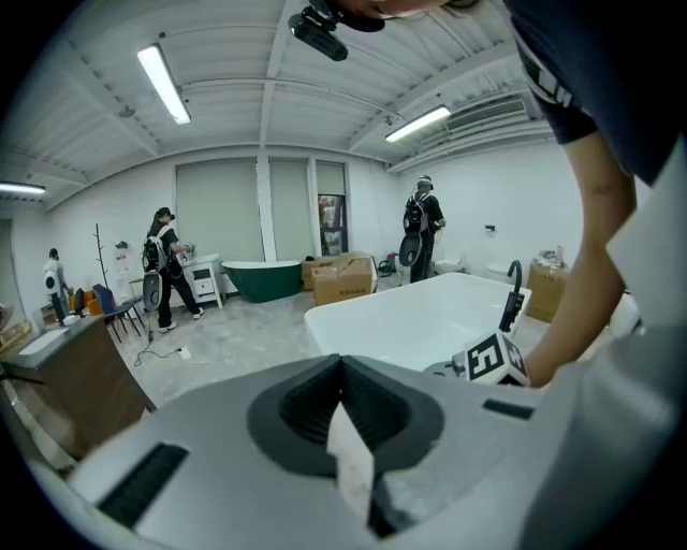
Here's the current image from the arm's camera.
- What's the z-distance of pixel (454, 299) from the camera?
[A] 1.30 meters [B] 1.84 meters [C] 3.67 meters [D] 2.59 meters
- A
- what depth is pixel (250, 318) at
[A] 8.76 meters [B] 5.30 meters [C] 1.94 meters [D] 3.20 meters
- C
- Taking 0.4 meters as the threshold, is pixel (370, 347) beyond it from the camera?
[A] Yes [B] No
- A
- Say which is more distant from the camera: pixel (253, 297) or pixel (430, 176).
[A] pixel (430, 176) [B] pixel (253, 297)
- A
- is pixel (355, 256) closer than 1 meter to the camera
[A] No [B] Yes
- A
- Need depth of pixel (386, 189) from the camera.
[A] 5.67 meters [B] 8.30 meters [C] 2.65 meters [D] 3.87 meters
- D
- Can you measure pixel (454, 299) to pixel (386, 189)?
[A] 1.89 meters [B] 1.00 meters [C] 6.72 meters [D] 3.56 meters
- D
